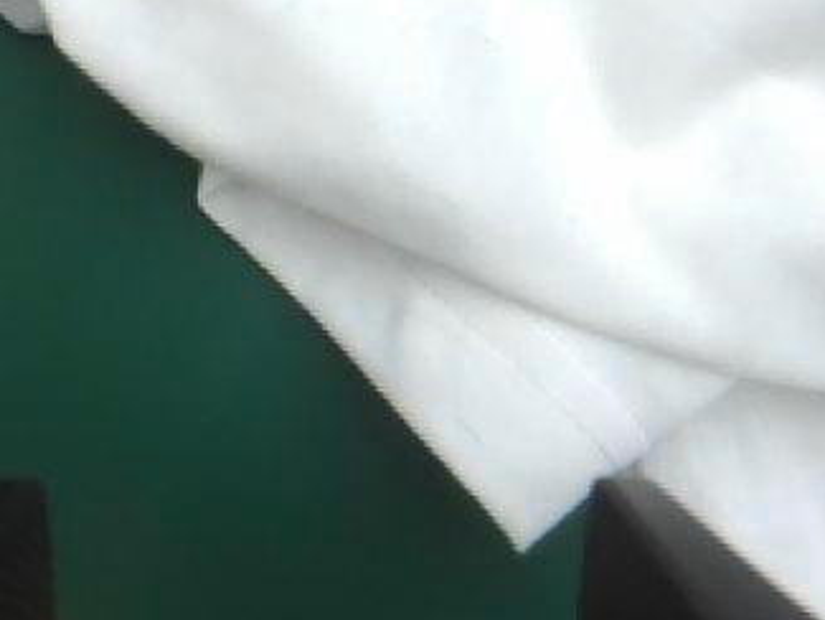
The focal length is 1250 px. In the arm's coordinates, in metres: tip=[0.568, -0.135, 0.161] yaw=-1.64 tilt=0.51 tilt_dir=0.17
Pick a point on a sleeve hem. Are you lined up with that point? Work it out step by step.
Sleeve hem: at (526, 425)
Going straight down, the gripper lands at: (386, 504)
Gap right in the picture ≈ 0.021 m
Gap up in the picture ≈ 0.012 m
Picture right, in the arm's axes = (cos(yaw), sin(yaw)) = (cos(-1.64), sin(-1.64)) = (-0.069, -0.998)
Picture up, in the arm's axes = (-sin(yaw), cos(yaw)) = (0.998, -0.069)
Move = gap right × picture right + gap up × picture up = 0.021 × (-0.069, -0.998) + 0.012 × (0.998, -0.069) = (0.011, -0.022) m
Goal = tip + move = (0.568, -0.135) + (0.011, -0.022) = (0.579, -0.157) m
Distance to move = √(0.011² + (-0.022)²) = 0.025 m
Lined up (within 0.02 m)? 0.025 ≥ 0.02, so no
